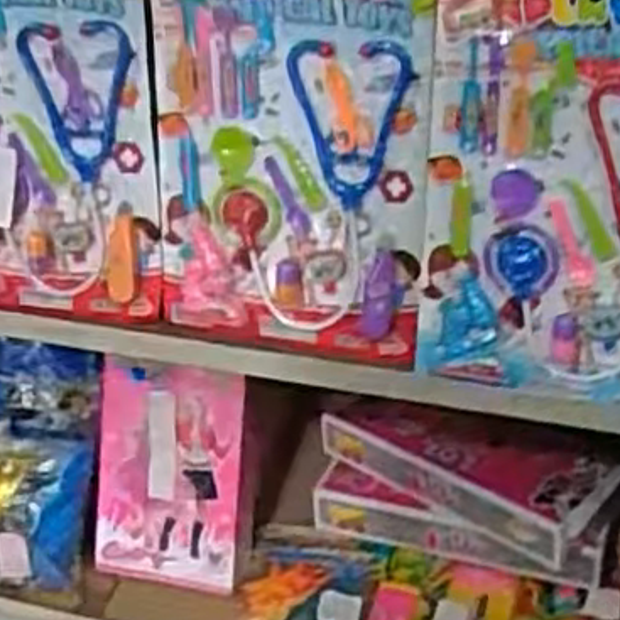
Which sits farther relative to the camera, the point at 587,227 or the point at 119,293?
the point at 119,293

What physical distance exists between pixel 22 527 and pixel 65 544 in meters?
0.071

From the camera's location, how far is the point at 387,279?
42.56 inches

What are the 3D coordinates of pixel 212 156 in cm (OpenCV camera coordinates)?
(-10.1, -15.9, 112.0)

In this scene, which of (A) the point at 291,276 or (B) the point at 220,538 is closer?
(A) the point at 291,276

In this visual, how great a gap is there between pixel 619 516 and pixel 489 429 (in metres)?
0.205

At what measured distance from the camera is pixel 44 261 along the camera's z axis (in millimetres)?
1231

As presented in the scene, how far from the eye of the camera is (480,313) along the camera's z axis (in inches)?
40.69

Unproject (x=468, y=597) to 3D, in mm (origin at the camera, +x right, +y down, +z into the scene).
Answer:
(220, 397, 1513)

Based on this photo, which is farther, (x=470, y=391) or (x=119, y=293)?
(x=119, y=293)

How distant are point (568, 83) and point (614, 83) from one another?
0.131 feet

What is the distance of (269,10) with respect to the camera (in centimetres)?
104.8

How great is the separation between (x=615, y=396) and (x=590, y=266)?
0.128 m

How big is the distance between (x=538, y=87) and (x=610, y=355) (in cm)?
26.2

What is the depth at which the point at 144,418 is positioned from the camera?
5.177 ft

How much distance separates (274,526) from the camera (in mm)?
1661

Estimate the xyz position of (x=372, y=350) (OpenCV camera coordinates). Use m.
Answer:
(0.064, 0.041, 1.112)

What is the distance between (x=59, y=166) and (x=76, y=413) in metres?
0.535

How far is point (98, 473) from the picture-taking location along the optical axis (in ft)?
5.373

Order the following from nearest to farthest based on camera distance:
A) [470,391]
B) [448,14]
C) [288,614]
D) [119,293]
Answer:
[448,14]
[470,391]
[119,293]
[288,614]

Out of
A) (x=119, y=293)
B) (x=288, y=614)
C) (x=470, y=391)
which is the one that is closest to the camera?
(x=470, y=391)

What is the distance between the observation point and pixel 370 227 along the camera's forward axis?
1.079m

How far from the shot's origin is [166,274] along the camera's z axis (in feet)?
3.863
